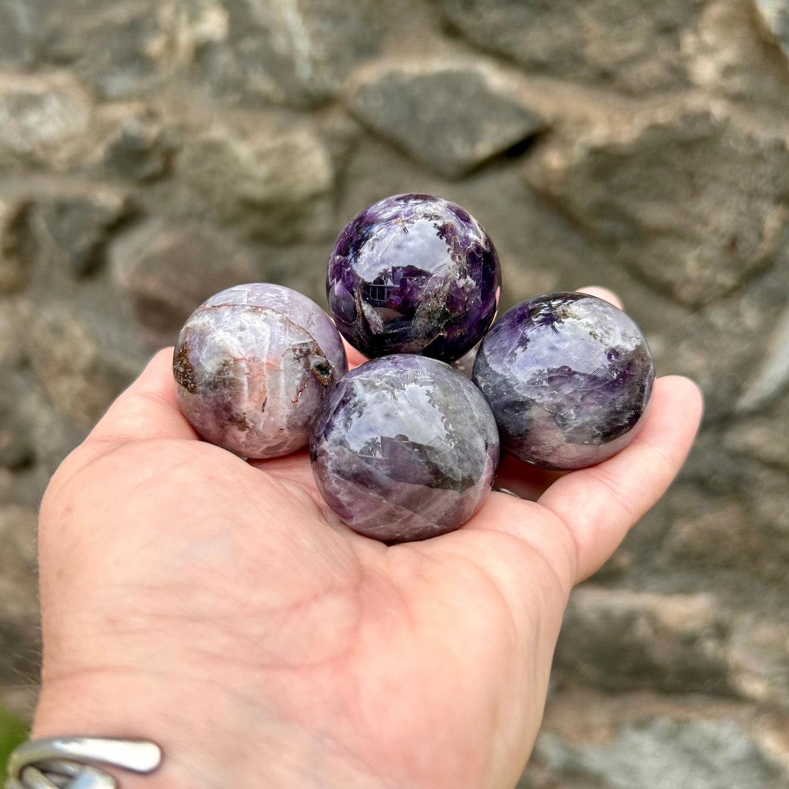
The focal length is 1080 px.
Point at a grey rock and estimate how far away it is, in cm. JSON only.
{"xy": [445, 115], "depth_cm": 93.5}
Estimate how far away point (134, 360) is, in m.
1.046
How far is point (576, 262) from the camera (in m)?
0.953
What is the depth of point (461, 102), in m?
0.928
